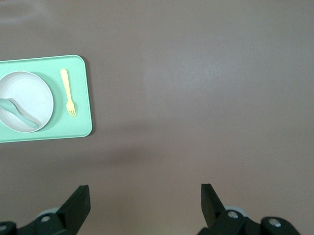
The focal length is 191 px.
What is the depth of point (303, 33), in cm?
57.5
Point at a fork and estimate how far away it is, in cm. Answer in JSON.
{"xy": [68, 92], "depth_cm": 61.6}
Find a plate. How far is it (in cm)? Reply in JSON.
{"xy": [29, 90], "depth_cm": 61.9}
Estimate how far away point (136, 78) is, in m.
0.61
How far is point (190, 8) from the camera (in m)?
0.58
